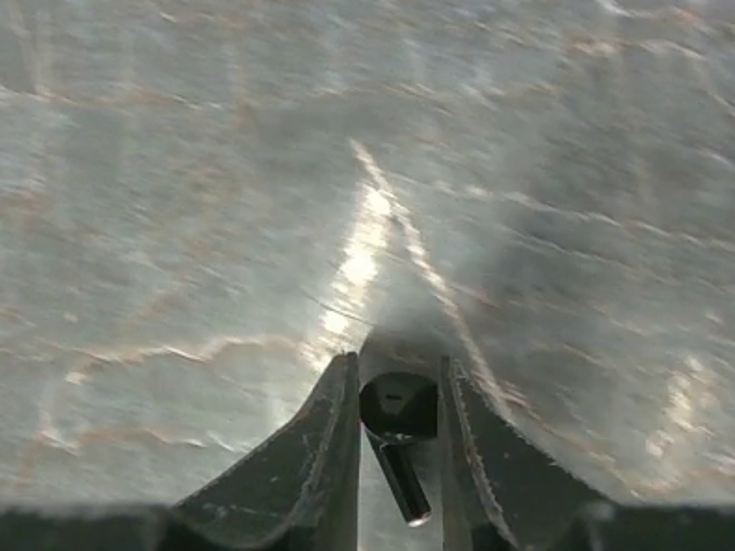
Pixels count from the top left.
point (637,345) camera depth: 14.5 cm
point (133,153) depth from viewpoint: 16.7 cm
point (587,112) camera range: 14.3 cm
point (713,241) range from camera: 13.9 cm
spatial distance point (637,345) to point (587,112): 4.8 cm
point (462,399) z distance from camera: 11.6 cm
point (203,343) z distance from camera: 16.7 cm
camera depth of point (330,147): 15.6 cm
